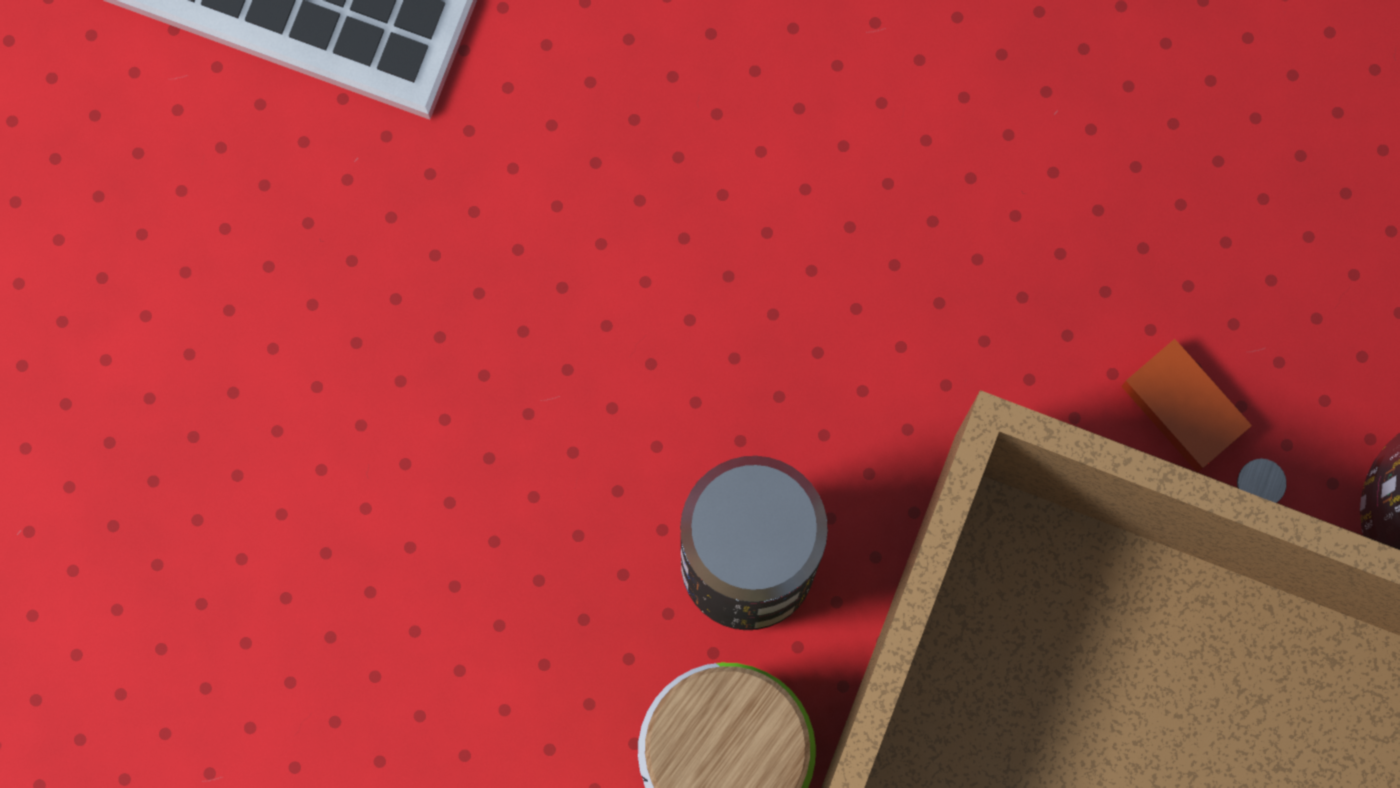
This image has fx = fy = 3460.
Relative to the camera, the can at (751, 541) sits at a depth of 124 centimetres.
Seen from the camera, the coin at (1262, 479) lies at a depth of 138 centimetres.
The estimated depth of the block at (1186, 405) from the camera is 137 centimetres.
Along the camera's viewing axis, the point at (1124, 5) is 141 centimetres out.
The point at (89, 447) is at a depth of 138 centimetres.
